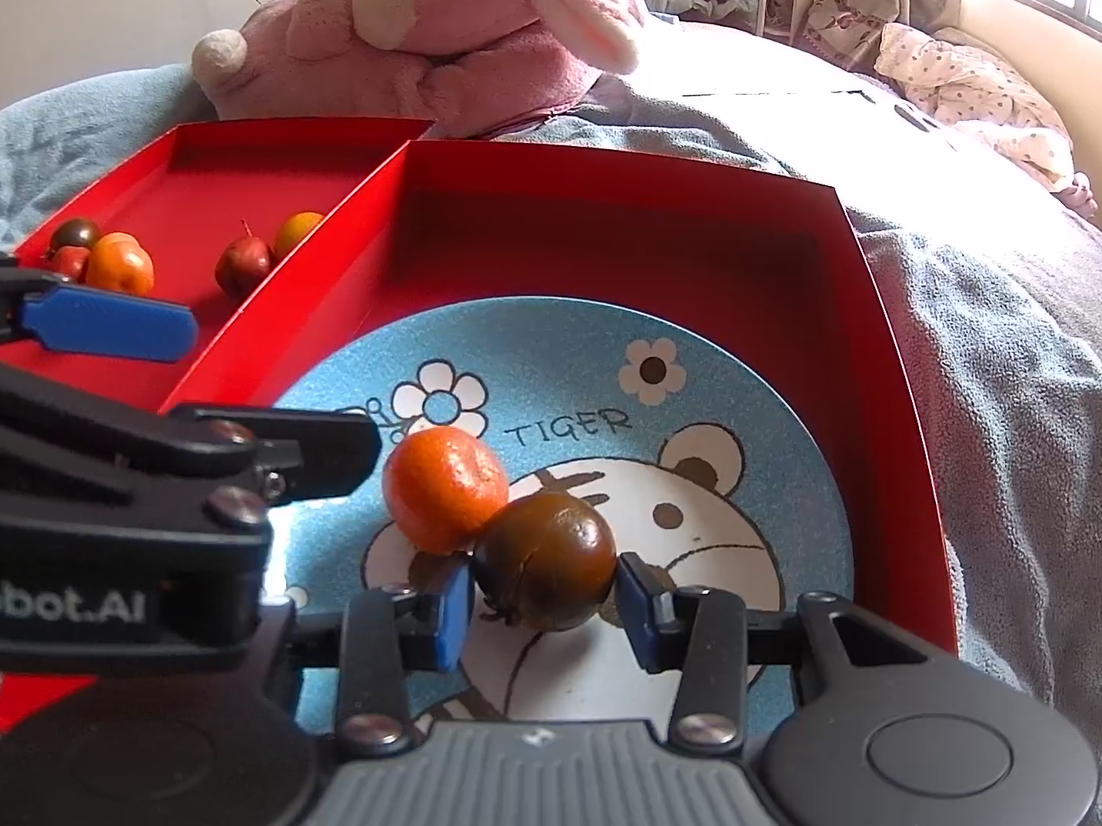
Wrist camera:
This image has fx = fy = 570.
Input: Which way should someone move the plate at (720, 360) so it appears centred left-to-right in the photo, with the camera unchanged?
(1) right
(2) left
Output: (2)
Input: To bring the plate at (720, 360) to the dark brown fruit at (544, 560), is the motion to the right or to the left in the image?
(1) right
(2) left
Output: (2)
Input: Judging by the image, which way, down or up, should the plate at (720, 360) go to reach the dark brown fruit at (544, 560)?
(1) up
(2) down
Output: (2)
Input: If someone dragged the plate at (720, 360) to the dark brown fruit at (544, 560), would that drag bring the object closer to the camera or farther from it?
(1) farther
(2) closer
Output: (2)
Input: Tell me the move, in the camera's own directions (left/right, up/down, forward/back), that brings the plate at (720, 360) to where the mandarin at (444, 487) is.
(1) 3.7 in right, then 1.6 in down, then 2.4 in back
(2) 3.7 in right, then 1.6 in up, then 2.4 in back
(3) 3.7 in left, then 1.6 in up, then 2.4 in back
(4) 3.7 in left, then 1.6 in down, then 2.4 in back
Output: (4)
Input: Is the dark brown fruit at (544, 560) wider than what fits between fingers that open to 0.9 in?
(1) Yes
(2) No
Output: (1)
